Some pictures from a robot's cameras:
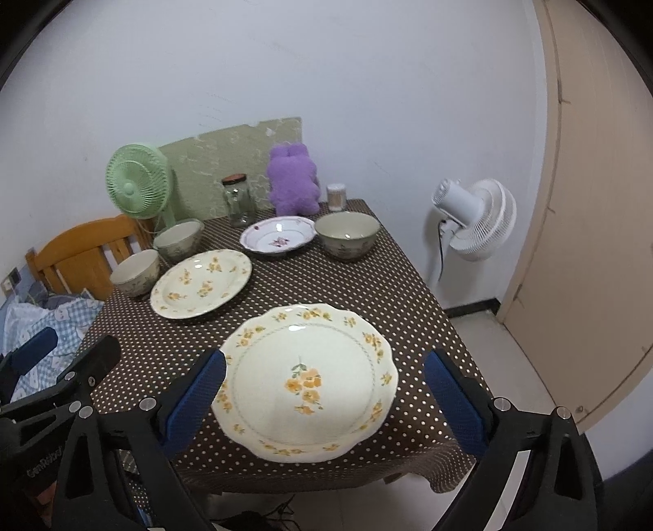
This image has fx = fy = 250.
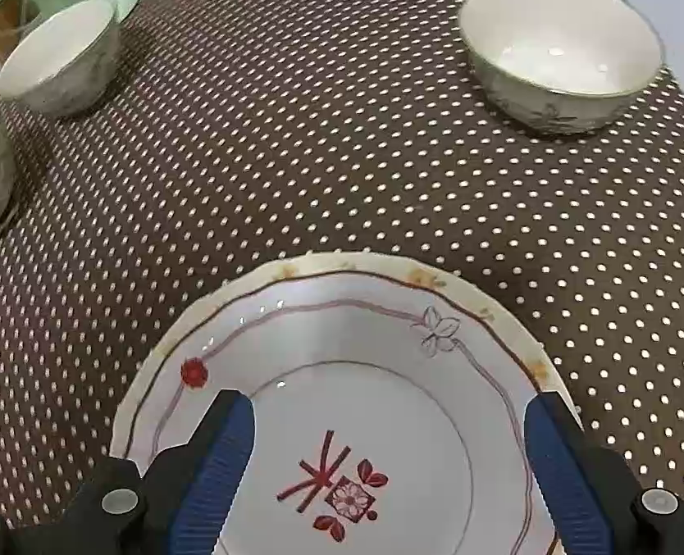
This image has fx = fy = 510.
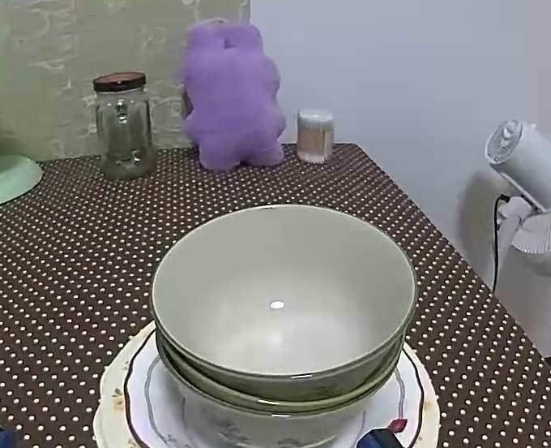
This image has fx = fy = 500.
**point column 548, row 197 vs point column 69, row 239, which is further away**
Point column 548, row 197

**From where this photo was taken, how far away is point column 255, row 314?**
~26.2cm

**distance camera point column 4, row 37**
~64.2cm

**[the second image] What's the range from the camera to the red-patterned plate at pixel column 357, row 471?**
~20.1cm

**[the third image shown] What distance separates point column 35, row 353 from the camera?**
~35.1cm

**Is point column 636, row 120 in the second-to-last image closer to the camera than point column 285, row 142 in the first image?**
Yes

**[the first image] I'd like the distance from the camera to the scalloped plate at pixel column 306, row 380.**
~27.8cm

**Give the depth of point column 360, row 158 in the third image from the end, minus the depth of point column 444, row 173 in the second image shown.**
41.7cm

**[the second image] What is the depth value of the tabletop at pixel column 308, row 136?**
~32.5cm

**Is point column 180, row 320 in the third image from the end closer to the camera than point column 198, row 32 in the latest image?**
Yes

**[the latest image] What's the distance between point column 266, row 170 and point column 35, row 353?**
~43.2cm

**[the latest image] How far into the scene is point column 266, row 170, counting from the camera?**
~70.3cm

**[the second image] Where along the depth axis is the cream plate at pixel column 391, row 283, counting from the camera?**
~20.9cm

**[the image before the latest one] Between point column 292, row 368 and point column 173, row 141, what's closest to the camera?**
Point column 292, row 368

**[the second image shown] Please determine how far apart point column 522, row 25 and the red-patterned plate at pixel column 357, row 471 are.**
~28.3cm

